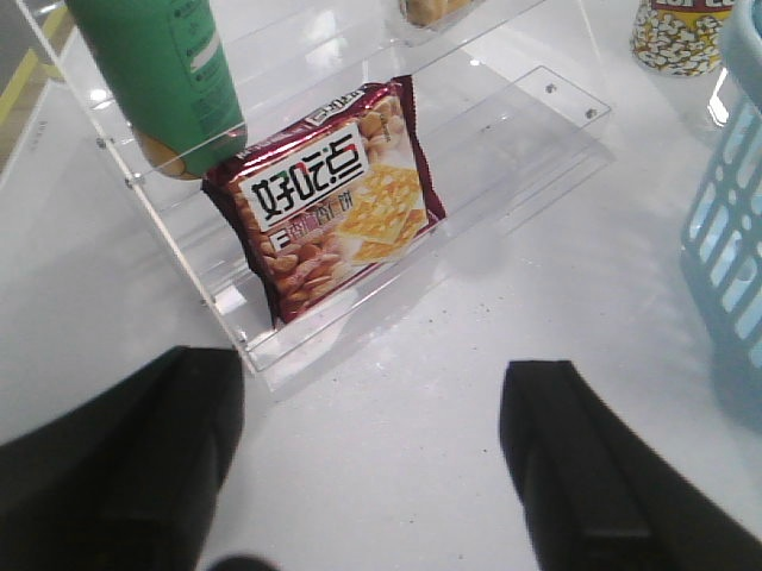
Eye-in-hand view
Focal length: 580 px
Question: If the camera pans steadily, which direction, left or right, makes the green bottle @ <161, 79> drop out of view soonest?
a. right b. left
Answer: a.

Question: Sliding the camera sideways to centre the green bottle @ <161, 79>, which way should it move, right or left?
a. left b. right
Answer: a.

